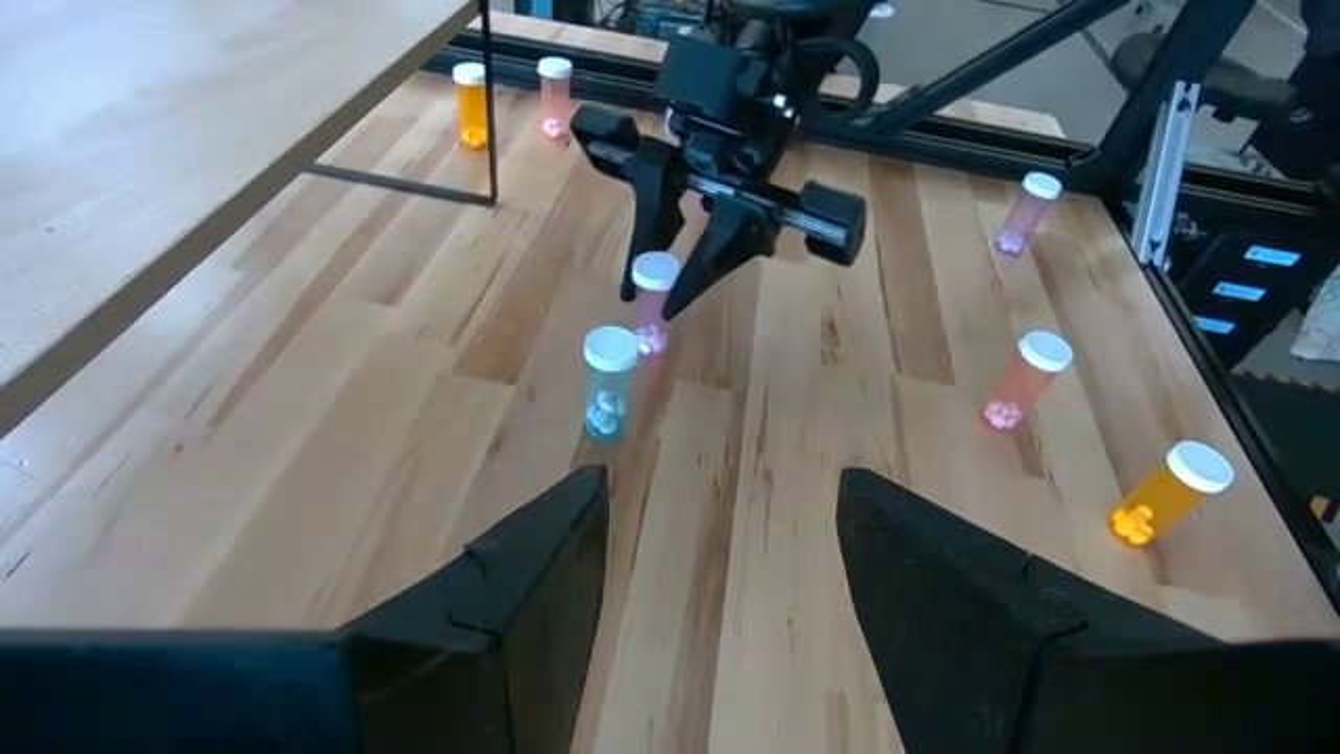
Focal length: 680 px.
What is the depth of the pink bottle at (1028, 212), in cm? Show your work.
Physical size: about 6.4 cm
Edge pixels: (1010, 251), (1048, 174)
Apparent size = sqrt((1048 - 1010)^2 + (251 - 174)^2) = 86 px
Depth = focal length * physical size / apparent size = 680 * 6.4 / 86 = 50.6 cm
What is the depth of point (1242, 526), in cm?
38.1
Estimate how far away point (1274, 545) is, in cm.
37.4
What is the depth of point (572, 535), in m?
0.079
